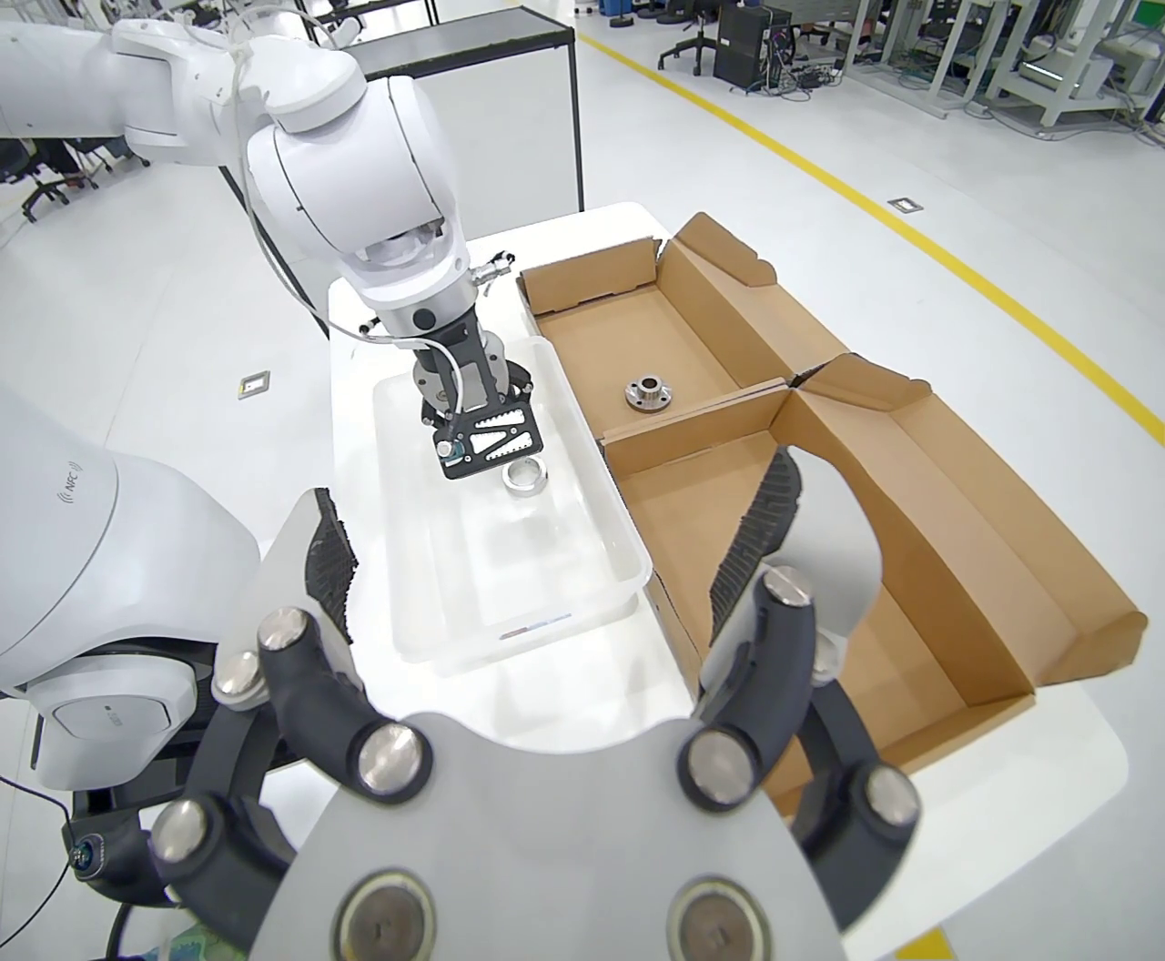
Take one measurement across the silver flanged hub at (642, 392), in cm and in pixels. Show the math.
Actual size: about 5.6 cm
Opposite edges: (625, 392), (671, 392)
Size in pixels = 671 - 625 = 46 px
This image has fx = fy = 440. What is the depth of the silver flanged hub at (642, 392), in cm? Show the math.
Distance from the camera = focal length * actual size / size in pixels = 440 * 5.6 / 46 = 53.6 cm
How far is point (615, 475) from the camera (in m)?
0.473
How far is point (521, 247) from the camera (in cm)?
76.4
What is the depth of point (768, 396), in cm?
45.4
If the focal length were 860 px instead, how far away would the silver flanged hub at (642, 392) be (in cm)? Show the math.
Distance from the camera = focal length * actual size / size in pixels = 860 * 5.6 / 46 = 104.7 cm
